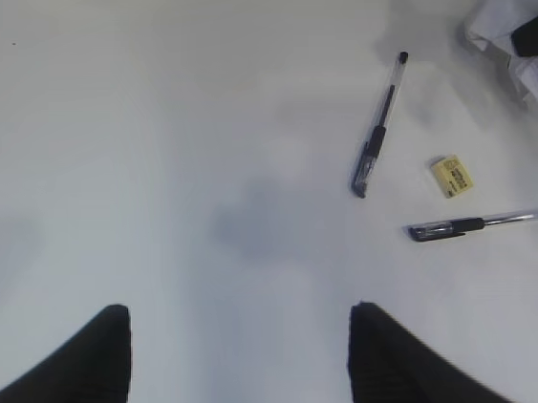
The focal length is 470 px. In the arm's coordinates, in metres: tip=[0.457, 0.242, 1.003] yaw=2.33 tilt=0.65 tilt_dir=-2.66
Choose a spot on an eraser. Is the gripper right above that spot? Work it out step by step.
Eraser: pixel (452, 176)
Where the gripper would land: (170, 334)
Error right in the picture ≈ 0.234 m
Error up in the picture ≈ 0.135 m
Picture right, in the arm's axes = (cos(yaw), sin(yaw)) = (cos(2.33), sin(2.33)) = (-0.688, 0.725)
Picture up, in the arm's axes = (-sin(yaw), cos(yaw)) = (-0.725, -0.688)
Move = error right × picture right + error up × picture up = 0.234 × (-0.688, 0.725) + 0.135 × (-0.725, -0.688) = (-0.259, 0.077) m
Goal = tip + move = (0.457, 0.242) + (-0.259, 0.077) = (0.198, 0.319) m
Distance to move = √((-0.259)² + 0.077²) = 0.270 m
Lined up (within 0.02 m)? 0.270 ≥ 0.02, so no
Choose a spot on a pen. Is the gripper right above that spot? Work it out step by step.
Pen: pixel (371, 150)
Where the gripper would land: (170, 334)
Error right in the picture ≈ 0.163 m
Error up in the picture ≈ 0.153 m
Picture right, in the arm's axes = (cos(yaw), sin(yaw)) = (cos(2.33), sin(2.33)) = (-0.688, 0.725)
Picture up, in the arm's axes = (-sin(yaw), cos(yaw)) = (-0.725, -0.688)
Move = error right × picture right + error up × picture up = 0.163 × (-0.688, 0.725) + 0.153 × (-0.725, -0.688) = (-0.223, 0.013) m
Goal = tip + move = (0.457, 0.242) + (-0.223, 0.013) = (0.234, 0.255) m
Distance to move = √((-0.223)² + 0.013²) = 0.223 m
Lined up (within 0.02 m)? 0.223 ≥ 0.02, so no
